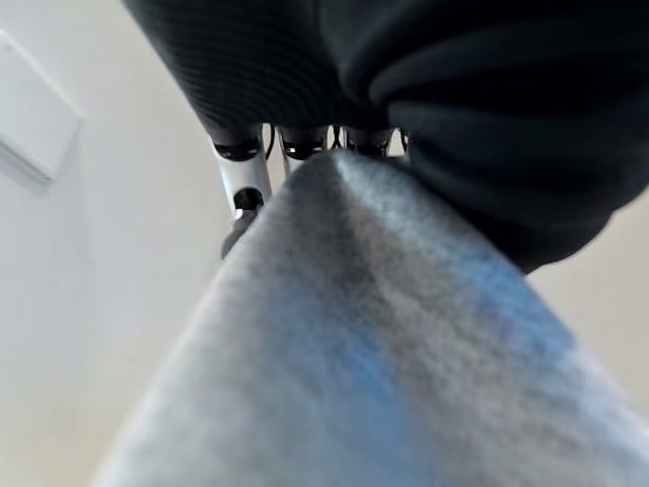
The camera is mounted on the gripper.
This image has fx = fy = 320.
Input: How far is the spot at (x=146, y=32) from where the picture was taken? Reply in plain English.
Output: I'd say 66 millimetres.
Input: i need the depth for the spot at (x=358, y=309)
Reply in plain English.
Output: That's 74 millimetres.
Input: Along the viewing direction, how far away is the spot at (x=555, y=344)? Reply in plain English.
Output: That's 65 millimetres.
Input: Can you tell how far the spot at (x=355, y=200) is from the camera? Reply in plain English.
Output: It's 87 millimetres away.
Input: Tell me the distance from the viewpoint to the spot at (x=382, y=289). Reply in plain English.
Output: The spot at (x=382, y=289) sits about 77 millimetres away.
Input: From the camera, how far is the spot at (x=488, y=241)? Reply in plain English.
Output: It's roughly 74 millimetres from the lens.
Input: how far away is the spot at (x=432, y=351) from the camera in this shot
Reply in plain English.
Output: Approximately 68 millimetres.
